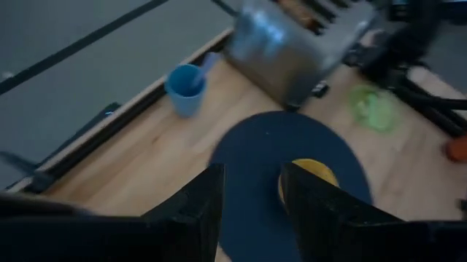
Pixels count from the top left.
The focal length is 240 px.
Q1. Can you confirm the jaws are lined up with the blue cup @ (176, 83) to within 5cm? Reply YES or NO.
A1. NO.

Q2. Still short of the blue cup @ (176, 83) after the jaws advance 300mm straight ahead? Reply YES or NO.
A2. YES.

